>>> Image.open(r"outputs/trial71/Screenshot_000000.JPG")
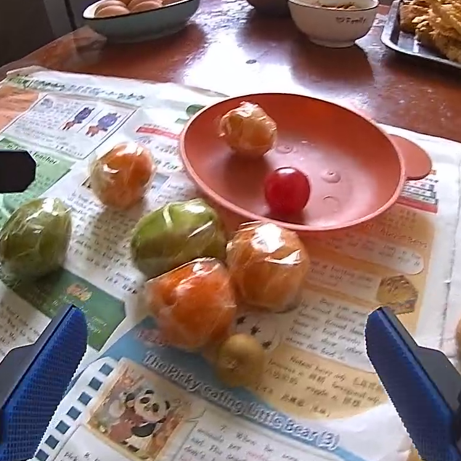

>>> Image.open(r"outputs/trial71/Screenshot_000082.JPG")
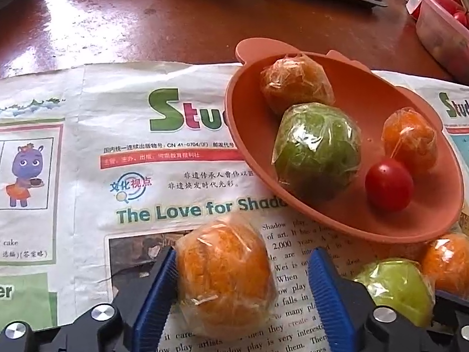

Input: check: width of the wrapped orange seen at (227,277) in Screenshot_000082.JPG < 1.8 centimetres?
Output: no
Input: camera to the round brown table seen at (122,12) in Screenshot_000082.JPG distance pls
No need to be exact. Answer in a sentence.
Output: The z-distance from the camera to the round brown table seen at (122,12) in Screenshot_000082.JPG is 23 centimetres.
